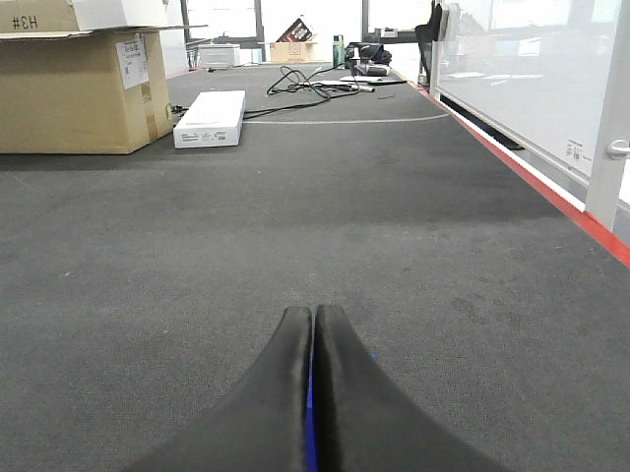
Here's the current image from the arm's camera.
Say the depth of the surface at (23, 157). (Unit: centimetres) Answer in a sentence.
The range from the camera to the surface at (23, 157) is 105 centimetres.
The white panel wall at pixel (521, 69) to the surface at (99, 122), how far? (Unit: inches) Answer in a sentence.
The distance of the white panel wall at pixel (521, 69) from the surface at (99, 122) is about 34 inches.
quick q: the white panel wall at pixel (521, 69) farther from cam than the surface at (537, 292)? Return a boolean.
true
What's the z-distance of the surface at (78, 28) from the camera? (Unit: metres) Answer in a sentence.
The camera is separated from the surface at (78, 28) by 0.99 metres.
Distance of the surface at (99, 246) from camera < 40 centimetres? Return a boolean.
false
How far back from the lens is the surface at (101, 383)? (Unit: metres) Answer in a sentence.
The estimated depth of the surface at (101, 383) from the camera is 0.38 metres.
